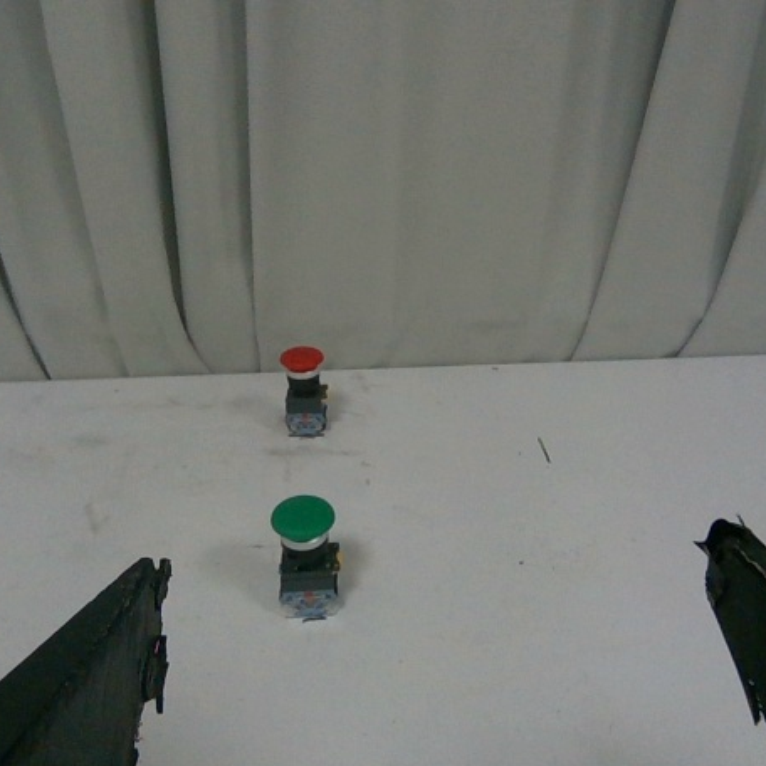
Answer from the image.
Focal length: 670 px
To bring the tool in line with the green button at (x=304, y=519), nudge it left.
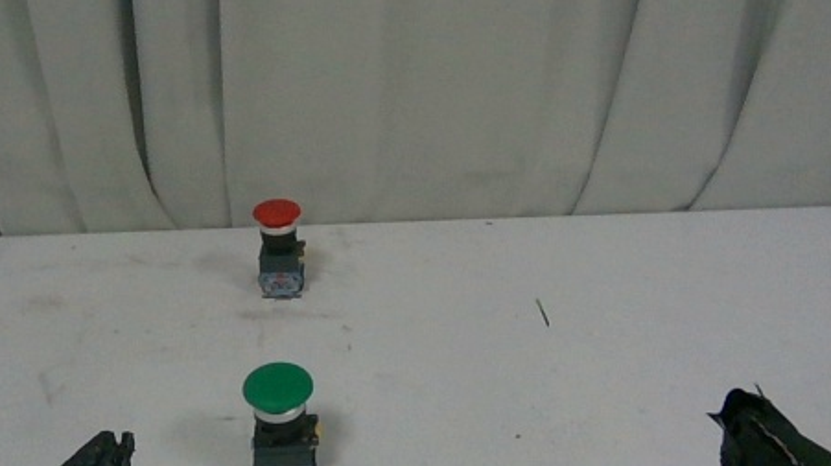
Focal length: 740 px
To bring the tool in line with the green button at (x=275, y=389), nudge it left.
